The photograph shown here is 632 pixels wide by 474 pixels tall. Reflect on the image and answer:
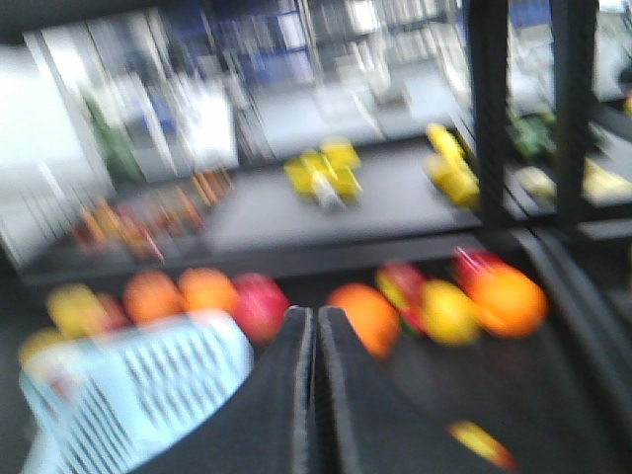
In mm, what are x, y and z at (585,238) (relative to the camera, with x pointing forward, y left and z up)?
(826, -446, -29)

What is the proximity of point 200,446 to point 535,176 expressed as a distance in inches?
43.91

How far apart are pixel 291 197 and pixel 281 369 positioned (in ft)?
4.169

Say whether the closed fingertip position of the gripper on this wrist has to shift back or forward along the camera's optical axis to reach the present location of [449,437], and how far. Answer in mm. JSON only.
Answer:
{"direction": "back", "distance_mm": 53}

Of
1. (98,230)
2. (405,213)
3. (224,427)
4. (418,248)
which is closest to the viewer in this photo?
(224,427)

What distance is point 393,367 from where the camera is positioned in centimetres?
71.5

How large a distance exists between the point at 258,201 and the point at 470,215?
2.062 feet

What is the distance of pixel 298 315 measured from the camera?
11.5 cm

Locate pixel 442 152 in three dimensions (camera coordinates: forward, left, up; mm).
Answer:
(1397, -354, 197)

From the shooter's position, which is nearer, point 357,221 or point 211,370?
point 211,370

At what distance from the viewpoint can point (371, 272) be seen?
0.899 m

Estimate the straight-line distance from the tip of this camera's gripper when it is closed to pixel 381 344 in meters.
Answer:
0.651

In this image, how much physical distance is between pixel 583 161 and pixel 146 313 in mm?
786

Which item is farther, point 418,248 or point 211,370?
point 418,248

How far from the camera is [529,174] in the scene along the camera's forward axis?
107.2cm

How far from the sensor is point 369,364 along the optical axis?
9.0cm

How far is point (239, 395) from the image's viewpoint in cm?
7.6

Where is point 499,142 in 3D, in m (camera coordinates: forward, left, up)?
(0.812, -0.298, 0.130)

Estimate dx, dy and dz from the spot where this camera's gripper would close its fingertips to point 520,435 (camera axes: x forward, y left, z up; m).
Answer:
(0.466, -0.240, -0.226)

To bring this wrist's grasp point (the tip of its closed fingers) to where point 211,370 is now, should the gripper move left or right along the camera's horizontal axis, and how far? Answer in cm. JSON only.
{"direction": "left", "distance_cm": 14.5}

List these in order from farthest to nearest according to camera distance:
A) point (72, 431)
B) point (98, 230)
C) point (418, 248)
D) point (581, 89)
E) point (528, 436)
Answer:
point (98, 230)
point (418, 248)
point (581, 89)
point (528, 436)
point (72, 431)

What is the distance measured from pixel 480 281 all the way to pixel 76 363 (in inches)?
22.04

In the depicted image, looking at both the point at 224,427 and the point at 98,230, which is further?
the point at 98,230

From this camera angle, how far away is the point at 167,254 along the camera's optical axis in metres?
1.035

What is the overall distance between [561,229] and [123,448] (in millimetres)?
758

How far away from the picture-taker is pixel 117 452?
606 mm

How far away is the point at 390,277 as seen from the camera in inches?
32.06
